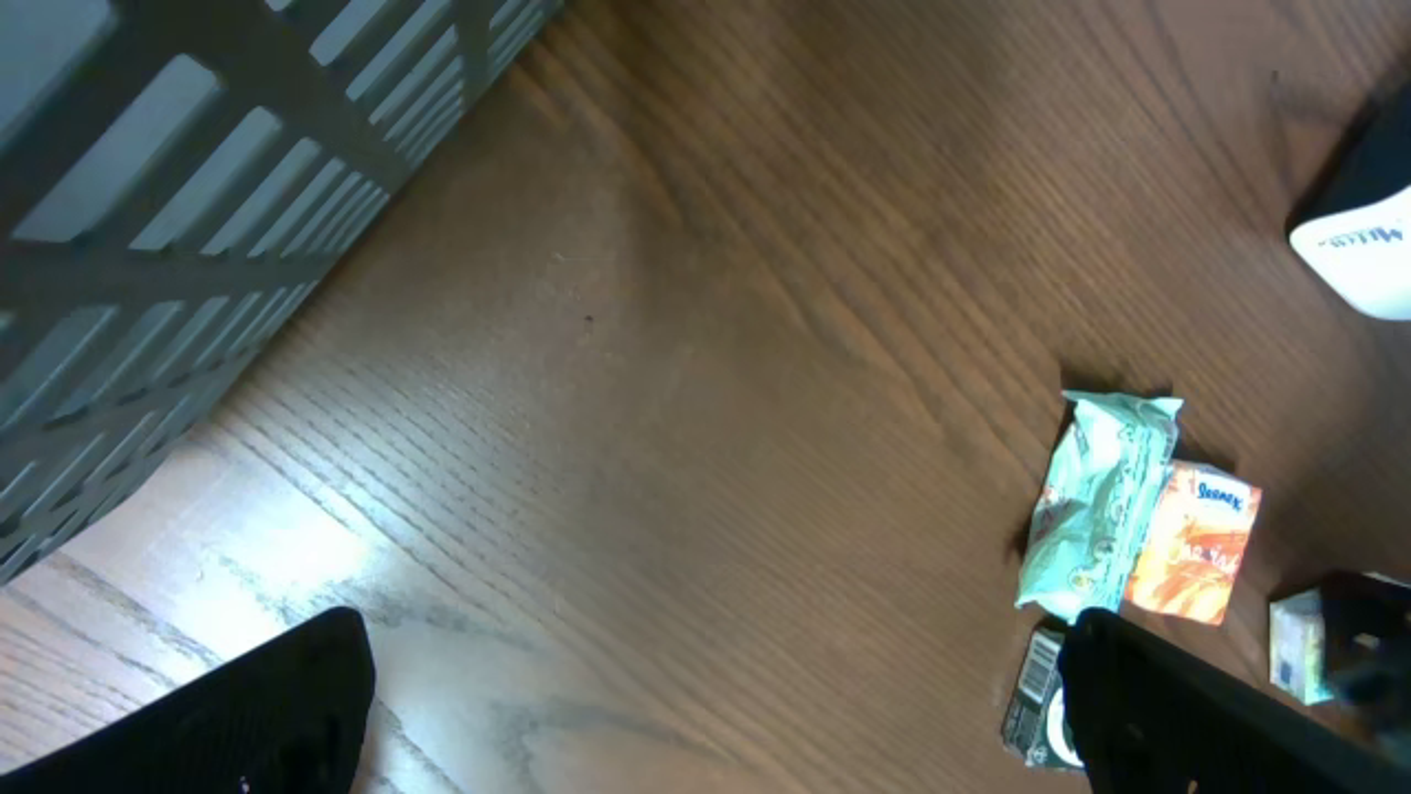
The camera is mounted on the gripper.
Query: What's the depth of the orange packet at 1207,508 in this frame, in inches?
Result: I'd estimate 13.7 in.
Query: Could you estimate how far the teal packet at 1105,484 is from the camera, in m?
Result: I'd estimate 0.331 m.
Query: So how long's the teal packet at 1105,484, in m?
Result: 0.109 m, roughly.
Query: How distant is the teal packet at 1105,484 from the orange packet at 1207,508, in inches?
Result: I'd say 2.5 in.
